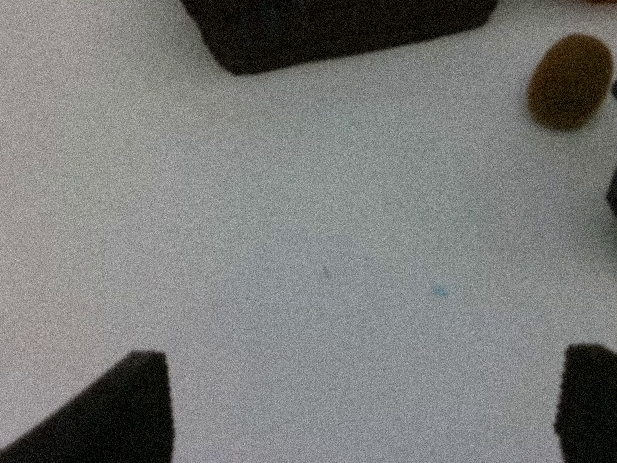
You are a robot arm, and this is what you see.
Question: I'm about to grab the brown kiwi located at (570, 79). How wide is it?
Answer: I'd say 2.1in.

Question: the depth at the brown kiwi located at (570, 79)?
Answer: Maybe 18.3in.

